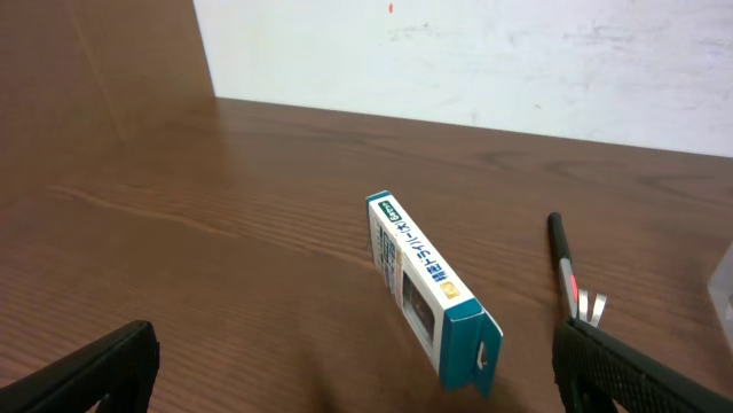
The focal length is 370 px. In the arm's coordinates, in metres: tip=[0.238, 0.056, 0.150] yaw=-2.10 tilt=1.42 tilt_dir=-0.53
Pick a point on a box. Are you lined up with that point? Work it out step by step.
Box: pixel (456, 328)
Spot straight below the gripper: below the picture
Gap right in the picture ≈ 0.049 m
Gap up in the picture ≈ 0.073 m
Picture right, in the arm's axes = (cos(yaw), sin(yaw)) = (cos(-2.10), sin(-2.10)) = (-0.505, -0.863)
Picture up, in the arm's axes = (-sin(yaw), cos(yaw)) = (0.863, -0.505)
Move = gap right × picture right + gap up × picture up = 0.049 × (-0.505, -0.863) + 0.073 × (0.863, -0.505) = (0.038, -0.079) m
New position = tip + move = (0.238, 0.056) + (0.038, -0.079) = (0.276, -0.023) m
Length of the move = √(0.038² + (-0.079)²) = 0.088 m
Lined up (within 0.02 m)? 0.088 ≥ 0.02, so no
